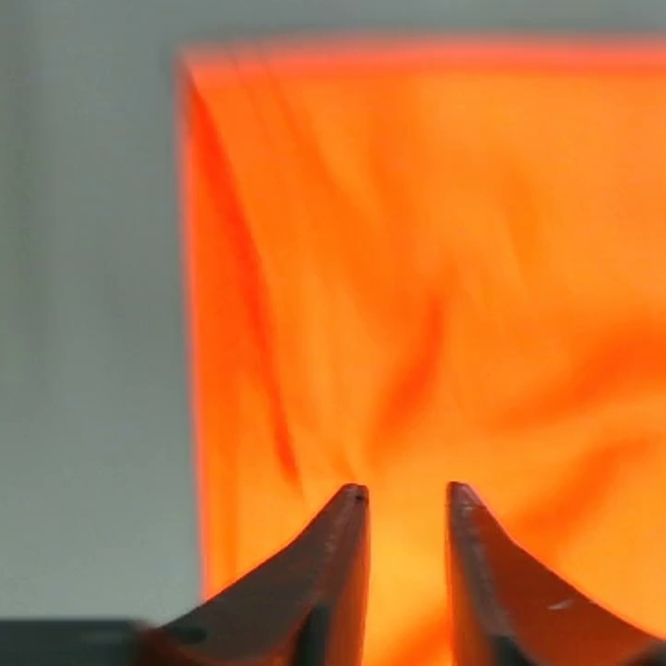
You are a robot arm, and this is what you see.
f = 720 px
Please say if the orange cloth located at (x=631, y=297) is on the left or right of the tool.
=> right
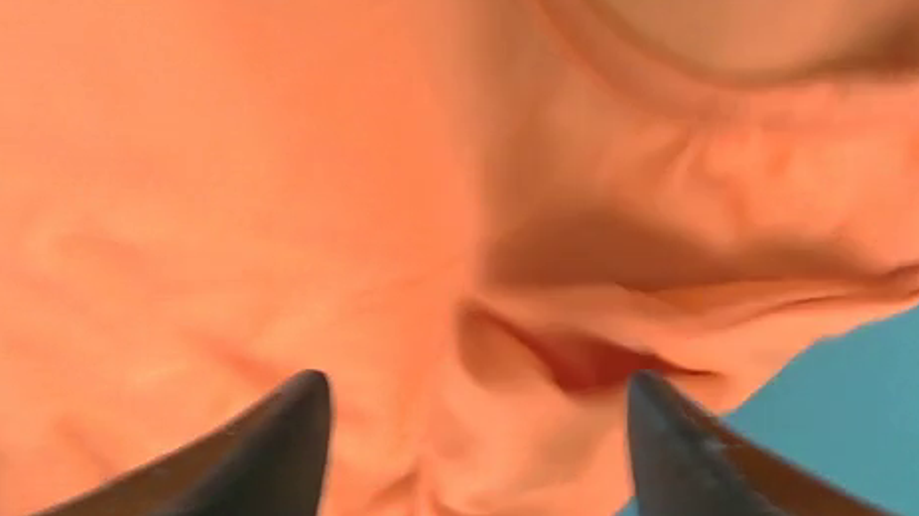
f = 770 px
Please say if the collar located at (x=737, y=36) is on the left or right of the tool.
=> right
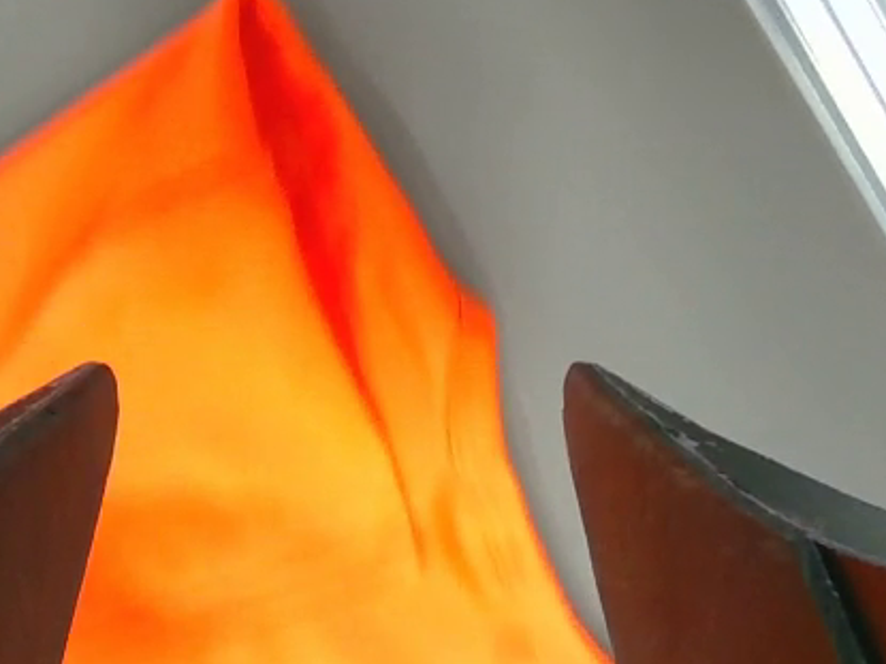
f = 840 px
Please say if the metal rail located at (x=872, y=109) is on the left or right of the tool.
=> right
